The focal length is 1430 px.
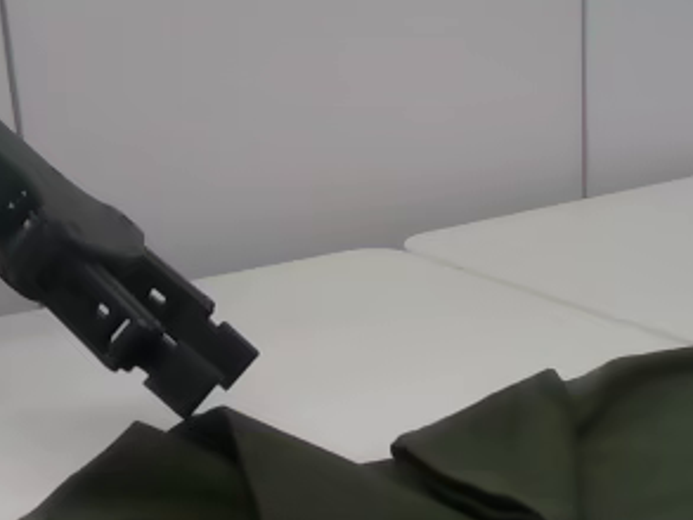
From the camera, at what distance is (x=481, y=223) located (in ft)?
3.152

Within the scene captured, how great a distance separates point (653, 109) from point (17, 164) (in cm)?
64.6

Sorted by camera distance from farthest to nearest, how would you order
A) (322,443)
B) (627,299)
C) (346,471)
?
(627,299), (322,443), (346,471)

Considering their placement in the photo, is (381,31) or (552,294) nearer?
(552,294)

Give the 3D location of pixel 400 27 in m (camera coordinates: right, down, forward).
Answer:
(0.036, -0.154, 0.950)

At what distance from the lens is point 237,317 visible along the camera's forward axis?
772 mm

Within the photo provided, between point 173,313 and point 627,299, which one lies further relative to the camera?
point 627,299

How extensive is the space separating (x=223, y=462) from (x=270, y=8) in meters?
0.475

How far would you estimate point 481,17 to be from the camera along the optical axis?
976 millimetres

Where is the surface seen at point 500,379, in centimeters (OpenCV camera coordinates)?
(7.0, 5.4, 64.7)

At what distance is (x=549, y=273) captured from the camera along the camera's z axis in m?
0.821

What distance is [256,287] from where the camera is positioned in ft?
2.728

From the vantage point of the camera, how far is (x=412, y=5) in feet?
3.119

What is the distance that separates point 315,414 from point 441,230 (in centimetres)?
34.9

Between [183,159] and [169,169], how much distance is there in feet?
0.037

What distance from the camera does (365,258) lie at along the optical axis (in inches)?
34.92

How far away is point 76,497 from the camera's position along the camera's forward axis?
0.473 metres

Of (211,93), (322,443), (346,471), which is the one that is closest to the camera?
(346,471)

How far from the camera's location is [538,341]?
69.8cm

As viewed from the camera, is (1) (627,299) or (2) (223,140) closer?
(1) (627,299)

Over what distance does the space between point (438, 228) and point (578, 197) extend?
12.0 cm

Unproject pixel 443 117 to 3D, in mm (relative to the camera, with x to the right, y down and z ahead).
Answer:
(66, -98, 980)

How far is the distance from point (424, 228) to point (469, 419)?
0.451 m
